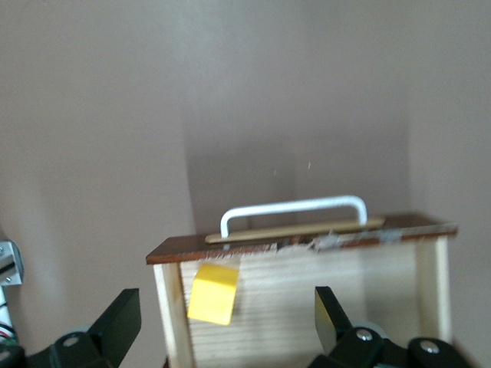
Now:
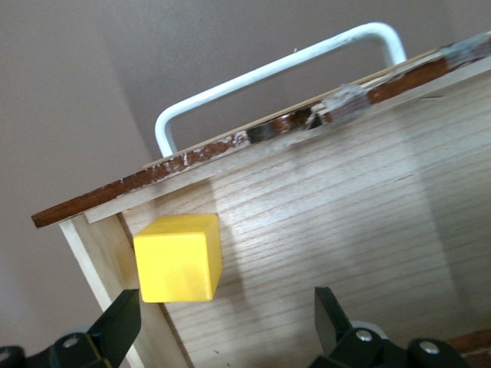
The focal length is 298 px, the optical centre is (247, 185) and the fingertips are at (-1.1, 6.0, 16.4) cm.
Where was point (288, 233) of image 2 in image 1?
[279, 291]
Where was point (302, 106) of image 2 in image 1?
[307, 235]
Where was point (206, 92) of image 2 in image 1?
[255, 209]
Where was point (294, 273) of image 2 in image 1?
[276, 316]
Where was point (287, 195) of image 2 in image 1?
[284, 270]
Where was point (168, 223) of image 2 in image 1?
[212, 272]
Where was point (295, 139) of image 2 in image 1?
[298, 249]
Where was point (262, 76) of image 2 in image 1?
[288, 209]
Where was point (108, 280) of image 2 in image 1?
[169, 299]
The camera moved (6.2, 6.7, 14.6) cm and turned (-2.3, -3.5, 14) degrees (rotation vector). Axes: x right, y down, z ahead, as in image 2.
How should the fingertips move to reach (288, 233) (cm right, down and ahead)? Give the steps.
Same point in image 1: (279, 291)
Lens distortion: small
Corrected for the turn = (279, 291) rotated by (2.3, 3.5, -14) degrees = (320, 266)
Parallax in y = 266 − 233 = 33 px
Pixels from centre = 266 − 185 = 81 px
Depth = (focal length × move down − pixels from centre × move ahead) / parallax = (298 × 6.7 − 81 × 14.6) / 33 = (1996.6 − 1182.6) / 33 = 814 / 33 = 24.7 cm
Right of the camera = (x − centre x) × depth / focal length = (288 − 247) × 24.7 / 298 = 3.4 cm
Down from the camera = (y − centre y) × depth / focal length = (233 − 185) × 24.7 / 298 = 4.0 cm
From the fingertips = (right, down, depth) − fingertips = (3.4, 4.0, 24.7) − (-1.1, 6.0, 16.4) = (4.5, -2.0, 8.3) cm
Would the fingertips close on that exact spot? no
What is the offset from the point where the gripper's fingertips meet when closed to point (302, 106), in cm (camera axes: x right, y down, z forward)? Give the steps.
Same point in image 1: (307, 235)
Lens distortion: small
Corrected for the turn = (307, 235) rotated by (2.3, 3.5, -14) degrees = (335, 205)
Parallax in y = 205 − 106 = 99 px
Pixels from centre = 205 − 185 = 20 px
Depth = (focal length × move down − pixels from centre × move ahead) / parallax = (298 × 6.7 − 20 × 14.6) / 99 = (1996.6 − 292) / 99 = 1704.6 / 99 = 17.2 cm
Right of the camera = (x − centre x) × depth / focal length = (302 − 247) × 17.2 / 298 = 3.2 cm
Down from the camera = (y − centre y) × depth / focal length = (106 − 185) × 17.2 / 298 = -4.6 cm
From the fingertips = (right, down, depth) − fingertips = (3.2, -4.6, 17.2) − (-1.1, 6.0, 16.4) = (4.3, -10.6, 0.8) cm
Would the fingertips close on that exact spot? no
